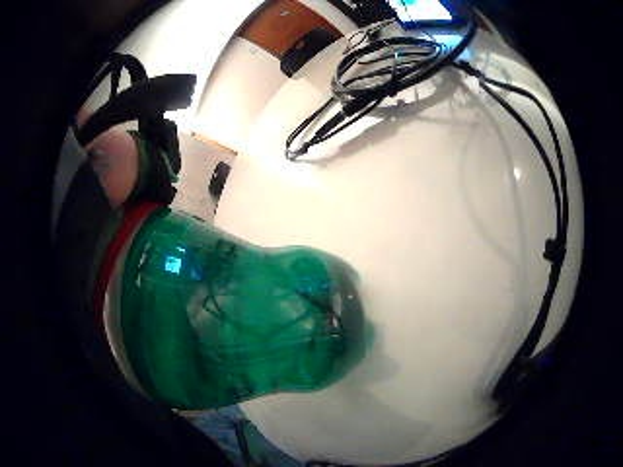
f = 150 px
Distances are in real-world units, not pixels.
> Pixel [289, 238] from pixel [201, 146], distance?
Around 2.024 m
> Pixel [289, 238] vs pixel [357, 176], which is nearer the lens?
Pixel [357, 176]
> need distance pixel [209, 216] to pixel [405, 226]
Around 2.044 m
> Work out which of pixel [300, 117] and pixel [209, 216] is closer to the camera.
Pixel [300, 117]
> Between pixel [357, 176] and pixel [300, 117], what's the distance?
Around 0.197 m
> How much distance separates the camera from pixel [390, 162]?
Around 0.093 m
